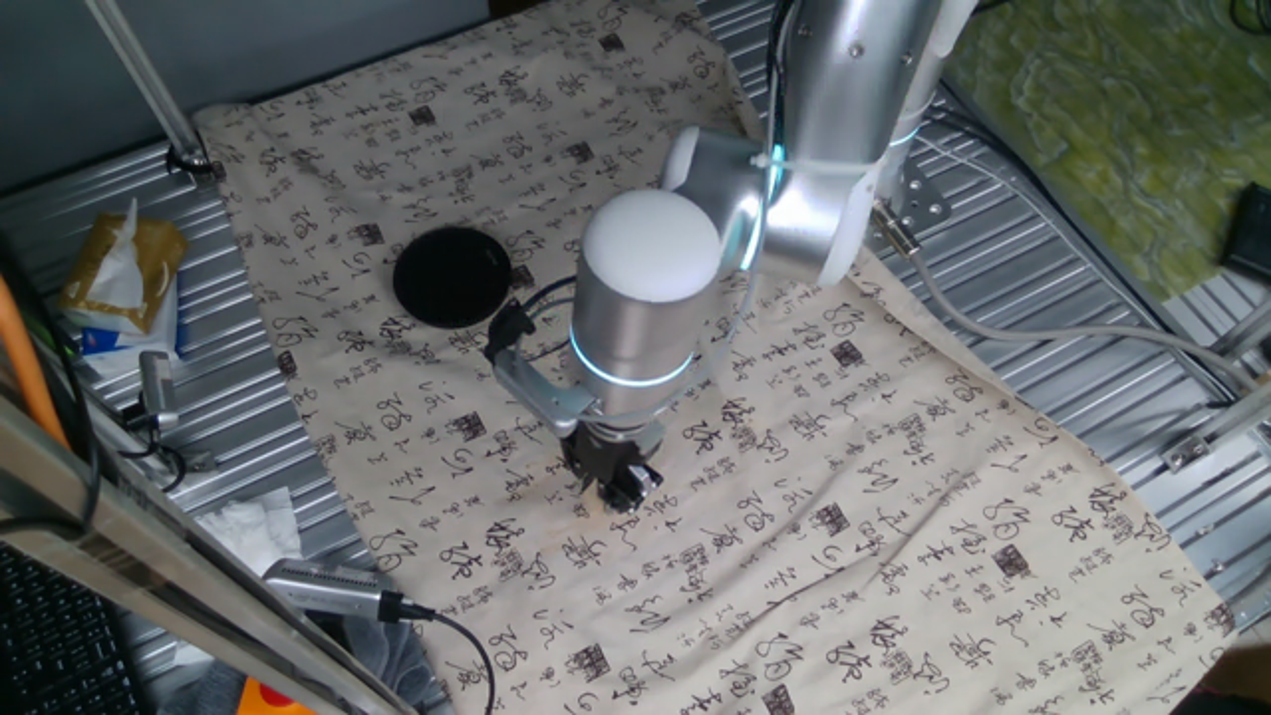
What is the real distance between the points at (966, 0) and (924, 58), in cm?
8.9
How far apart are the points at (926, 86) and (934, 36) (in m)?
0.084
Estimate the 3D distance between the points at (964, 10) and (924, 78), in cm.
10.6
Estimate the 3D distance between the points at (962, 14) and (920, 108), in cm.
15.5
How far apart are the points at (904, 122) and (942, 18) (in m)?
0.162
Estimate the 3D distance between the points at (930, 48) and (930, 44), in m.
0.007
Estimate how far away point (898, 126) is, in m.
1.053
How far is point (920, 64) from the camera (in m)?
0.970
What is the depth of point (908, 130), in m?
1.070
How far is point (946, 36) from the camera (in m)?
0.932
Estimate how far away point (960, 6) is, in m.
0.883
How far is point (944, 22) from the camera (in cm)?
90.6
